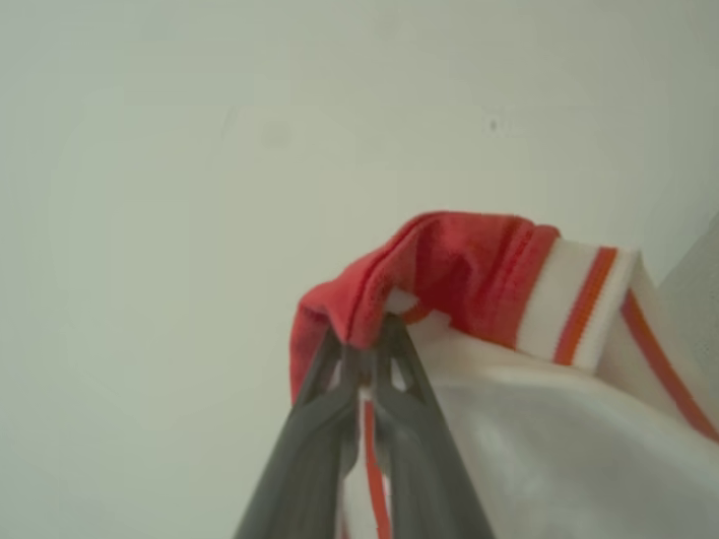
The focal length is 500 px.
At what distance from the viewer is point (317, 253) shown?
663mm

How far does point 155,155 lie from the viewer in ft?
2.272

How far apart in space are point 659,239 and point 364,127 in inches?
14.16

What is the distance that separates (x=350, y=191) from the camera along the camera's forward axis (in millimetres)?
633

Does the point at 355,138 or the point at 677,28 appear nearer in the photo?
the point at 677,28

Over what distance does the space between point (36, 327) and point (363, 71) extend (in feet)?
2.091

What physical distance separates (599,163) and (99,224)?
66.4cm

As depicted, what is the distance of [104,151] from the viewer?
0.710m

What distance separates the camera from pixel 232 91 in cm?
64.7

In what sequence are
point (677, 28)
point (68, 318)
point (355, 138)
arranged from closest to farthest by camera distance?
point (677, 28) → point (355, 138) → point (68, 318)

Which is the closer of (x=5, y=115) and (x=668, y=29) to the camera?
(x=668, y=29)

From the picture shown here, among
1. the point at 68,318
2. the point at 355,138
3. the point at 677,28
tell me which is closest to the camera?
the point at 677,28

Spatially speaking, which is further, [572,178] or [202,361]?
[202,361]

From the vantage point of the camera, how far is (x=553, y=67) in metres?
0.540

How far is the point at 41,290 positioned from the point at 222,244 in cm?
32.2

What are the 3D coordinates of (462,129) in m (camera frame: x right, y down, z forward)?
(0.118, -0.159, 0.582)

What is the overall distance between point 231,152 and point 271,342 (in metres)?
0.258

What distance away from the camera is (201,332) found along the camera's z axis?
2.401 ft

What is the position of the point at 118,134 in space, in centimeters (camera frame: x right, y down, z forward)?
(-32.2, -17.9, 69.9)

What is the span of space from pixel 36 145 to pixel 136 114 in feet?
0.562

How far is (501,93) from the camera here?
561mm

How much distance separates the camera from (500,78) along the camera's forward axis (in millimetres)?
559

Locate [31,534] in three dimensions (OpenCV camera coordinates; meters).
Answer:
(-0.590, 0.476, 0.872)
